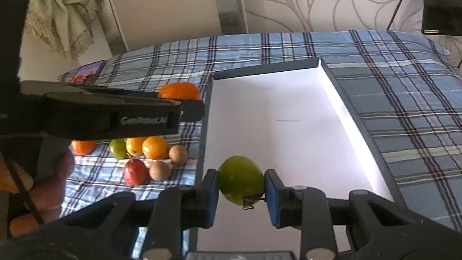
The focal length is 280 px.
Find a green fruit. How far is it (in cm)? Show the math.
Position in the image: (240, 177)
Endpoints: (230, 157), (248, 197)
Span in pixels = √((248 − 230)² + (197 − 157)²) = 44 px
Real span ≈ 2.2 cm
Distance = focal length × real span ÷ span in pixels = 280 × 2.2 ÷ 44 = 14.0 cm
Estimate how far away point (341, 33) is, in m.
0.55
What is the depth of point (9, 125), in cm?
10.1
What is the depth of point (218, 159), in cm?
32.1
